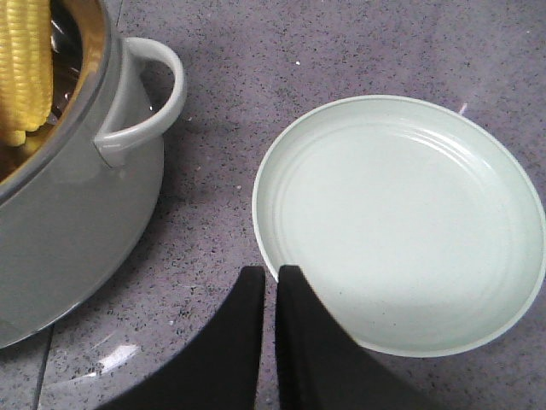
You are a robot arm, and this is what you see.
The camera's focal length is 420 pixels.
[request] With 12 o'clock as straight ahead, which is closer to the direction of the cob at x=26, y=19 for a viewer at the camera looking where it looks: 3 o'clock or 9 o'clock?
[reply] 9 o'clock
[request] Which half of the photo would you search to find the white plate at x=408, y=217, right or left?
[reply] Right
